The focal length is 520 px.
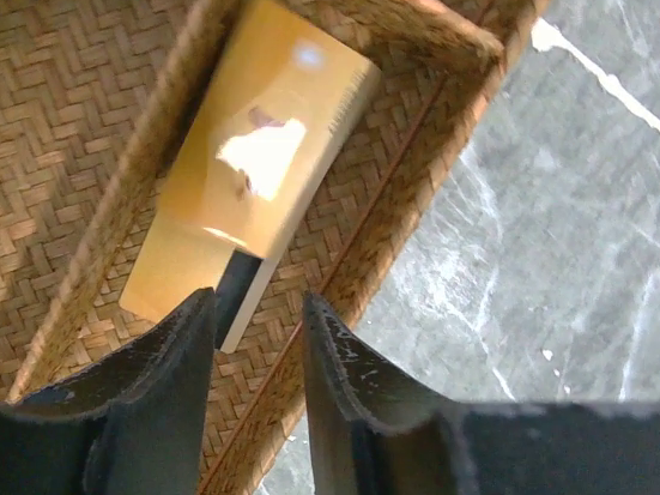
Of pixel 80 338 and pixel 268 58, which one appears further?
pixel 80 338

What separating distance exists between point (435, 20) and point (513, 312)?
13.7cm

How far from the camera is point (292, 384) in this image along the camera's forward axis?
0.185 meters

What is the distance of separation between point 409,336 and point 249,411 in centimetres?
7.8

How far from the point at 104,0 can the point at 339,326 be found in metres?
0.156

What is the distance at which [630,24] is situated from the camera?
0.682ft

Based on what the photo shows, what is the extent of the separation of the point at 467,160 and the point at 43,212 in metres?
0.175

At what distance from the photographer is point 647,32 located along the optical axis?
20.9cm

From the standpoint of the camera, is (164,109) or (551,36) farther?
(551,36)

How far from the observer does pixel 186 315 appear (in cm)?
11.7

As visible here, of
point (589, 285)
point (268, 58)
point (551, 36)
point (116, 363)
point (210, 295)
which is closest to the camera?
point (116, 363)

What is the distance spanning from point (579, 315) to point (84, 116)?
225 millimetres

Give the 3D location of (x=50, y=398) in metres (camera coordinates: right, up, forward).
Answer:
(-0.040, -0.022, 0.071)

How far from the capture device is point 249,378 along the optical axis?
0.750ft

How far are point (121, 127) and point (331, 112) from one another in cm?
8.3

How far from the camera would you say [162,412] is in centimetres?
8.4

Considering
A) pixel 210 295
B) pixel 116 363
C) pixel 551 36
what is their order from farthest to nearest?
pixel 551 36 > pixel 210 295 > pixel 116 363

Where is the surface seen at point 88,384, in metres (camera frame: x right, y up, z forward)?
(-0.039, -0.022, 0.079)

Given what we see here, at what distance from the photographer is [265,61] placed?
0.610ft

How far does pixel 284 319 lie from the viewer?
222mm

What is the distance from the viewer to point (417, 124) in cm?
20.4

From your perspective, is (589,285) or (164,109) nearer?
(164,109)

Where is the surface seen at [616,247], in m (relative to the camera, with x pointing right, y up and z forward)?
(0.121, 0.000, 0.232)
